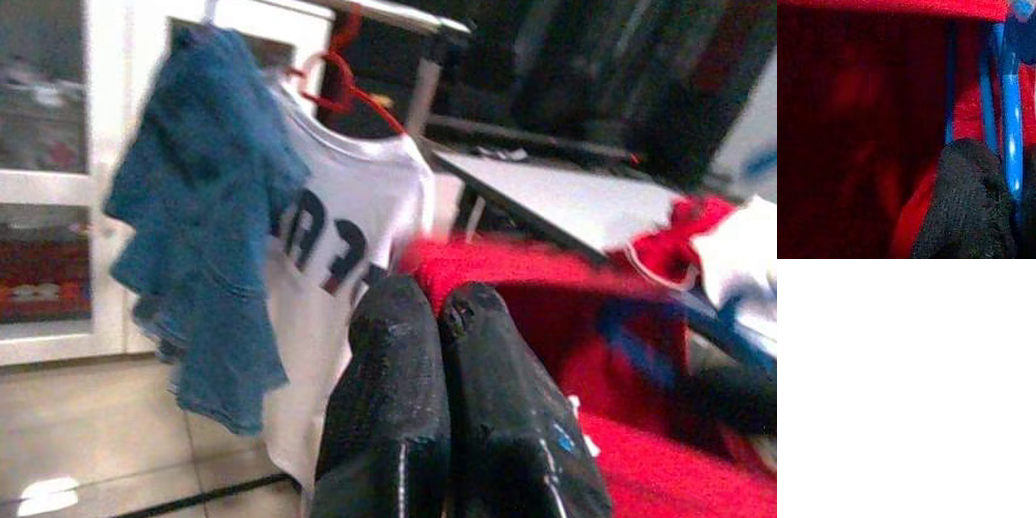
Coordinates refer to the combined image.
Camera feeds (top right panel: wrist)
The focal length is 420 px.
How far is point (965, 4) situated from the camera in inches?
4.10

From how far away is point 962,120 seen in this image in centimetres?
12.9

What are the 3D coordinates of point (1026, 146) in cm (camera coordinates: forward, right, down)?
(9.3, 2.7, 0.4)

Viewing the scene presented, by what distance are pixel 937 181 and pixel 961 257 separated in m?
0.022

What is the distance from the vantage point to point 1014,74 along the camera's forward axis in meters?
0.094

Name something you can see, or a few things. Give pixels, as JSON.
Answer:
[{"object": "blue hanger", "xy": [1012, 119]}]

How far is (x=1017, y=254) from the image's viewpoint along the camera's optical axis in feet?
0.223

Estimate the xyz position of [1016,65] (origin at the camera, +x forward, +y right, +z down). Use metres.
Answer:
(0.093, 0.025, -0.015)

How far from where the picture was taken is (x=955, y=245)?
62 millimetres

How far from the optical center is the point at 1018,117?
0.088 meters

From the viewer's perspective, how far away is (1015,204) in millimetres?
76

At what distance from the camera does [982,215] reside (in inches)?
2.60
